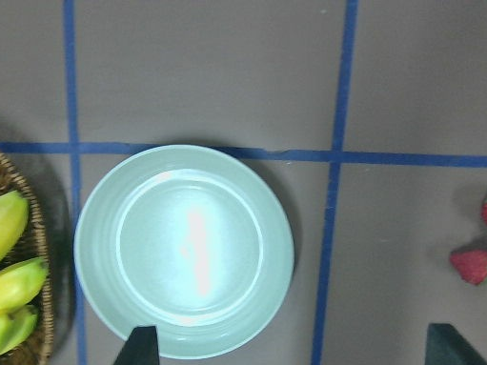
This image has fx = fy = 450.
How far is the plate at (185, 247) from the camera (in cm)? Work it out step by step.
True size ≈ 19.5 cm
Opposite edges: (83, 208), (285, 293)
Size in pixels = √((285 − 83)² + (293 − 208)²) = 219 px
Depth = focal length × true size ÷ size in pixels = 450 × 19.5 ÷ 219 = 40.1 cm
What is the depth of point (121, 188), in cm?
39.6
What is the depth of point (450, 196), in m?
0.391
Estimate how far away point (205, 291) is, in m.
0.423
